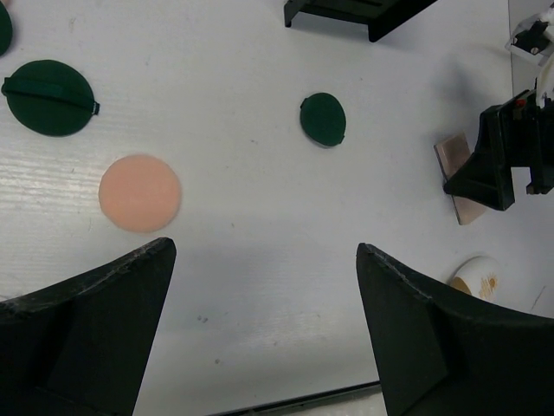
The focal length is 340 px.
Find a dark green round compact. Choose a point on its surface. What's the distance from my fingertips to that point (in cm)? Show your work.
Where the fingertips would meet: at (263, 249), depth ≈ 14.9 cm
Dark green round compact: at (50, 99), depth ≈ 23.7 cm
Ahead = object depth − fingertip depth = 23.7 − 14.9 = 8.8 cm
Right of the fingertips ≈ -15.4 cm
Down from the fingertips ≈ -9.6 cm
Total distance = √(ahead² + right² + down²) = √(8.8² + (-15.4)² + (-9.6)²) = 20.2 cm
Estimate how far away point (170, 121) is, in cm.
27.7
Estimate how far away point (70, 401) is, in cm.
8.0
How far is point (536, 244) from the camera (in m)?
0.48
